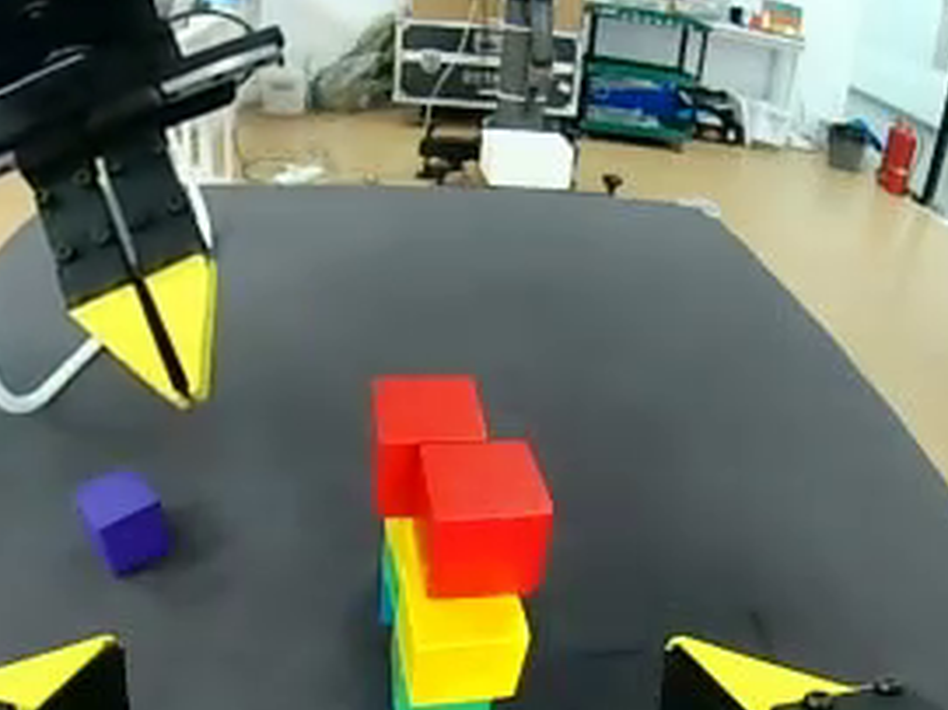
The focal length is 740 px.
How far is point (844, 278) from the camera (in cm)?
250.7
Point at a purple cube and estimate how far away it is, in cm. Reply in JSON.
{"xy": [124, 519], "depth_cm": 28.7}
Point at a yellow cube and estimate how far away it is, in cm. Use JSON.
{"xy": [463, 645], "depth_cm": 18.2}
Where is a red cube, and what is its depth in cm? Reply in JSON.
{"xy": [487, 512], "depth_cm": 17.9}
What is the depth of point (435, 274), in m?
0.548
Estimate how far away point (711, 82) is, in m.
4.012
